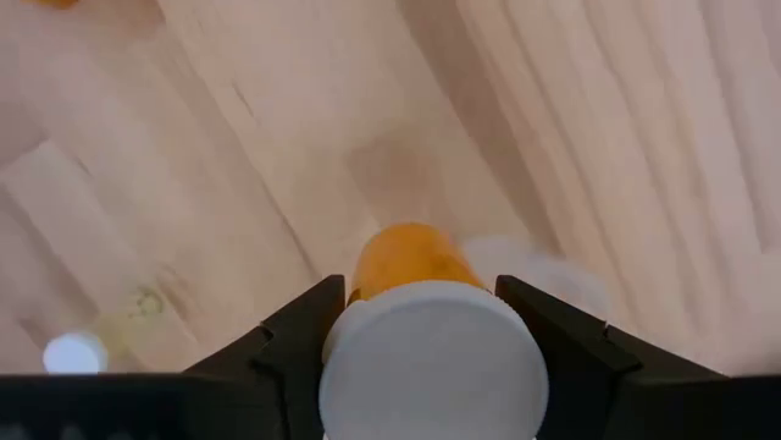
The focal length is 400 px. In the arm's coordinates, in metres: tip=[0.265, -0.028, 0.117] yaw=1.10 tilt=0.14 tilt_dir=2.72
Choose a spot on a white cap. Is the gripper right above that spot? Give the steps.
White cap: at (427, 357)
Where the gripper would land: (426, 290)
Error right in the image ≈ -0.002 m
Error up in the image ≈ -0.002 m
Image right, in the arm's axes = (cos(yaw), sin(yaw)) = (cos(1.10), sin(1.10)) = (0.454, 0.891)
Image up, in the arm's axes = (-sin(yaw), cos(yaw)) = (-0.891, 0.454)
Move = error right × image right + error up × image up = -0.002 × (0.454, 0.891) + (-0.002) × (-0.891, 0.454) = (0.001, -0.003) m
New position = tip + move = (0.265, -0.028) + (0.001, -0.003) = (0.266, -0.031) m
Distance to move = √(0.001² + (-0.003)²) = 0.003 m
Lined up (within 0.02 m)? 0.003 < 0.02, so yes
